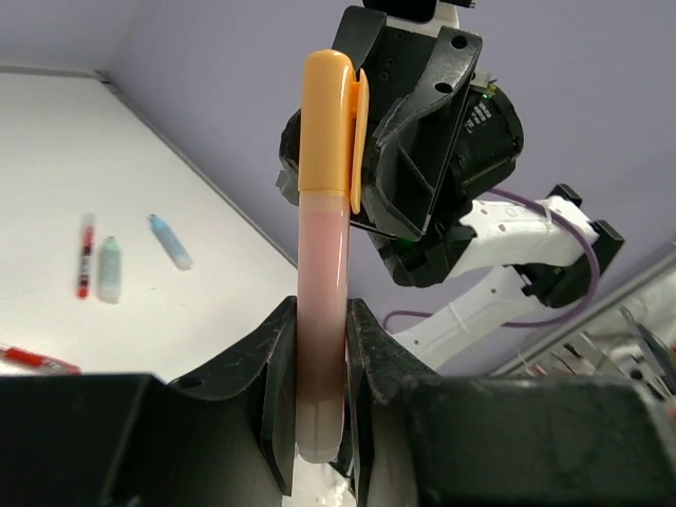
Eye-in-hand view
How much more distant than the spot at column 456, row 232 is the spot at column 571, row 118? Use a full sentence. The depth gap between the spot at column 456, row 232 and the farther spot at column 571, row 118 is 13.8 inches.
Give an estimate of the distance between the spot at column 456, row 232 and the spot at column 302, row 111. Use a full sentence. Measured in 3D, the distance from the spot at column 456, row 232 to the spot at column 302, row 111 is 9.5 inches.
Estimate the distance that separates the spot at column 231, row 371 and the spot at column 273, row 167. Use a full sentence. Between the spot at column 231, row 371 and the spot at column 273, row 167, the distance is 31.5 inches.
how far apart the spot at column 263, row 348 and the spot at column 571, row 118
Use a full sentence. The actual distance between the spot at column 263, row 348 and the spot at column 571, row 118 is close to 29.7 inches.
Range to the spot at column 249, row 358? Use a full sentence. The distance between the lens and the spot at column 249, row 358 is 3.5 inches.
What is the depth value of the spot at column 302, row 111? Use a full sentence. By my estimate, the spot at column 302, row 111 is 4.5 inches from the camera.
